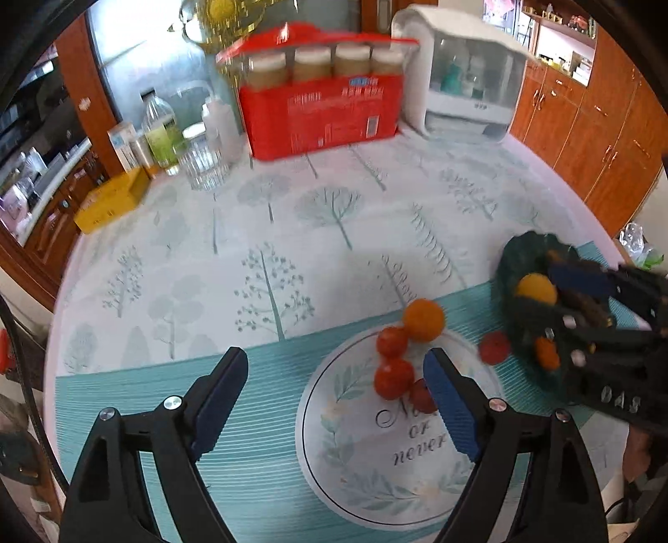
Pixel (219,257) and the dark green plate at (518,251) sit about 38.4cm from each other.
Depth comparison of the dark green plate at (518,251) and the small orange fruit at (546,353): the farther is the dark green plate.
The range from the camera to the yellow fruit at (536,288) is 20.6cm.
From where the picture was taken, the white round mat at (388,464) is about 17.8cm away.
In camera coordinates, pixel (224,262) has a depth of 29.8cm.
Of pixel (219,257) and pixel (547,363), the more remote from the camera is pixel (219,257).
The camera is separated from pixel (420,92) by 36.5cm.
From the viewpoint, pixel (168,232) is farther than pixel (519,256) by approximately 6.9cm.
